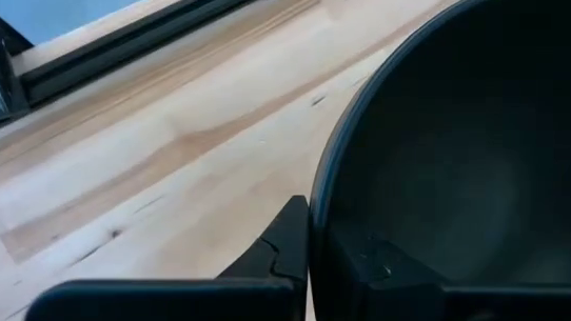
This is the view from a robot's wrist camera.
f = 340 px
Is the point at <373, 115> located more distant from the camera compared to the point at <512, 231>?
No.
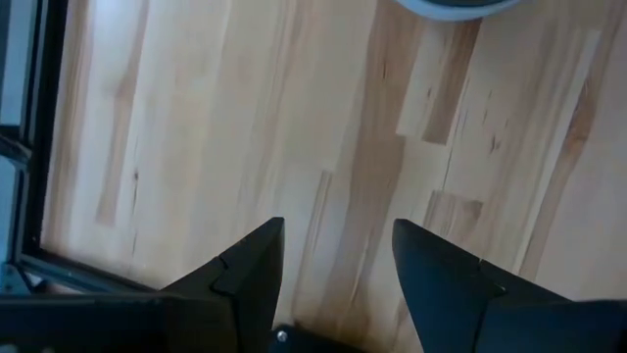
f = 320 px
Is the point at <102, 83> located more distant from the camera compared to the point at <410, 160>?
Yes.
